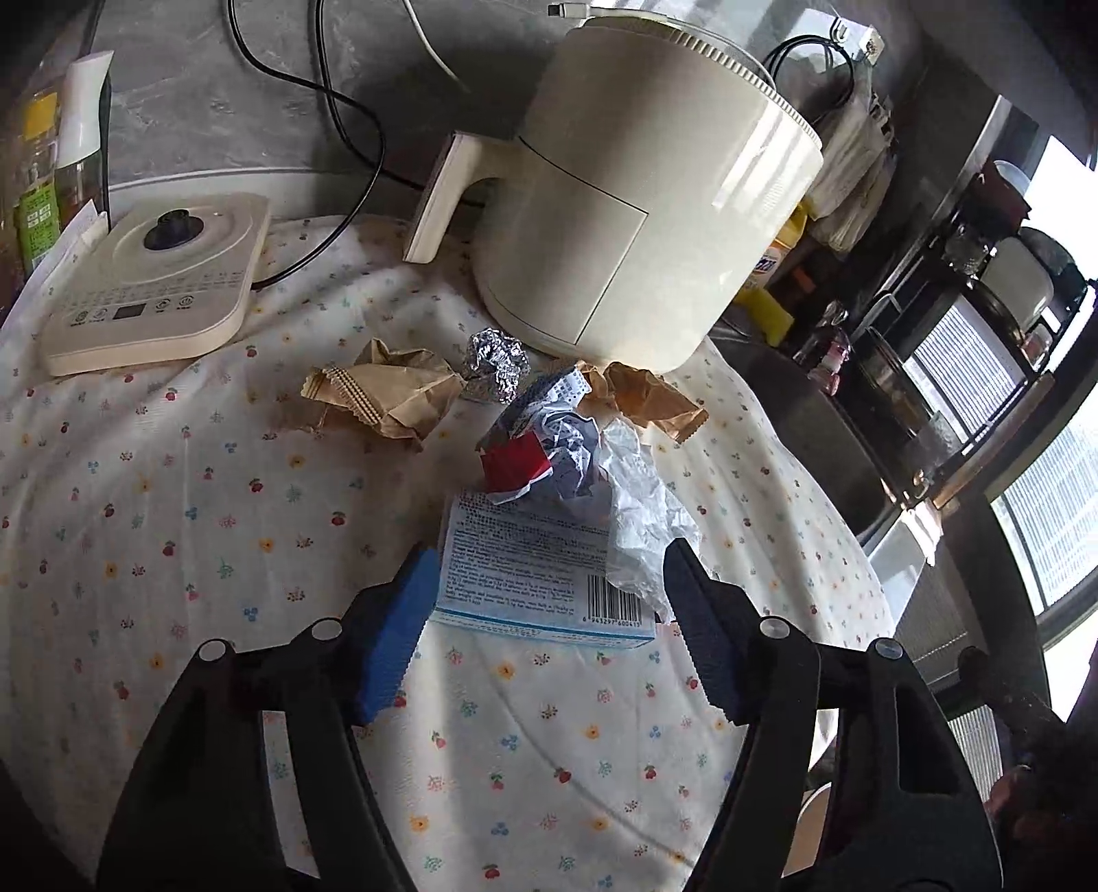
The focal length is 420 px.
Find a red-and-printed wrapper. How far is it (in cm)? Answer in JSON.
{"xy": [528, 453], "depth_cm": 16.5}
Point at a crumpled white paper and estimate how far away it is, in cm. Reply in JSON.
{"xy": [638, 508], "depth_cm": 18.7}
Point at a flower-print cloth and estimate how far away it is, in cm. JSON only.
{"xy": [206, 523], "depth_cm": 14.3}
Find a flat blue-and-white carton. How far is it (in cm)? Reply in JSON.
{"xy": [528, 561], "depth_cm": 17.8}
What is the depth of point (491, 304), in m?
0.303
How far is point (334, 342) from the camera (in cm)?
24.2
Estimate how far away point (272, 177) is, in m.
0.280
